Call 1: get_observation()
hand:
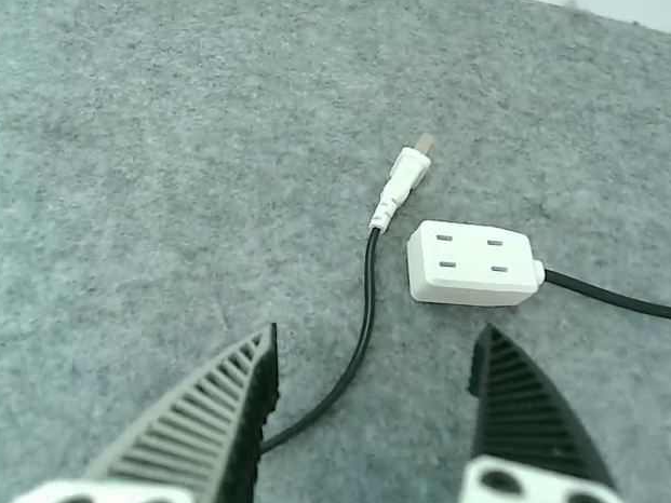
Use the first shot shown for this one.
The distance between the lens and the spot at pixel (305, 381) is 174 millimetres.
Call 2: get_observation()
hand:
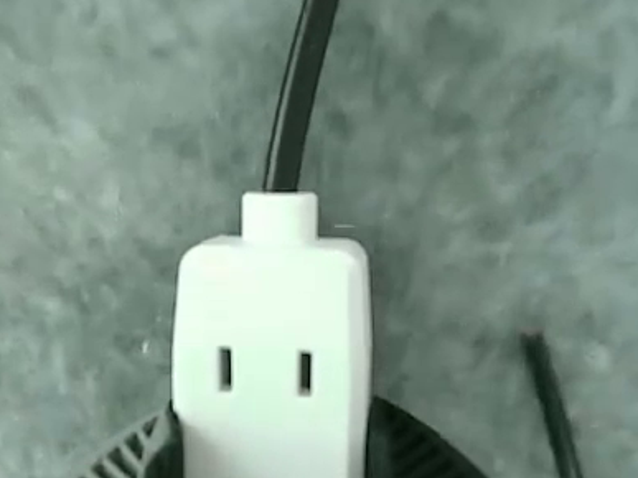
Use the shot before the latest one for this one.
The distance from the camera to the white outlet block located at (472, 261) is 187 millimetres.
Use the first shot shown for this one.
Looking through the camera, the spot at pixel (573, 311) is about 207 millimetres away.
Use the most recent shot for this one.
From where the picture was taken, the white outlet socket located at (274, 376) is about 105 millimetres away.
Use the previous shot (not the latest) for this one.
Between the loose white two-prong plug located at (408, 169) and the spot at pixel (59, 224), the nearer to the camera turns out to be the spot at pixel (59, 224).
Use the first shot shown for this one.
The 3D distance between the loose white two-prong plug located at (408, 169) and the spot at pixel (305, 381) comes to 98 millimetres.
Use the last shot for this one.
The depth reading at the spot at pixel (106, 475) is 99 millimetres.
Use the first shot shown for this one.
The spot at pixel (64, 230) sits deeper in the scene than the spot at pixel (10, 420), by 27 millimetres.
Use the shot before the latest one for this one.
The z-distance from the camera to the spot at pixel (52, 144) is 197 millimetres.
